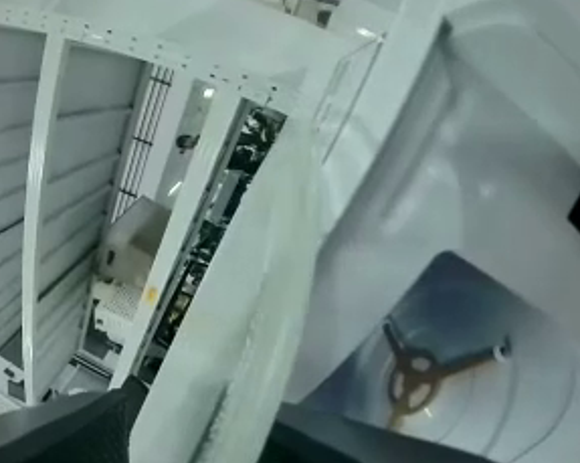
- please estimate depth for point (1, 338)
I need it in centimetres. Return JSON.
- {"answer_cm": 122.6}
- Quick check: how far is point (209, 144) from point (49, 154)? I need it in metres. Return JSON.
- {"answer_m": 0.436}
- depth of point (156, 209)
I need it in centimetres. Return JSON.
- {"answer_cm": 115.3}
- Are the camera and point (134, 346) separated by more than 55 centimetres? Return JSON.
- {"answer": true}
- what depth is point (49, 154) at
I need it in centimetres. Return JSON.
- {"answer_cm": 60.4}
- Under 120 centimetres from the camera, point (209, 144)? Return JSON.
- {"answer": true}
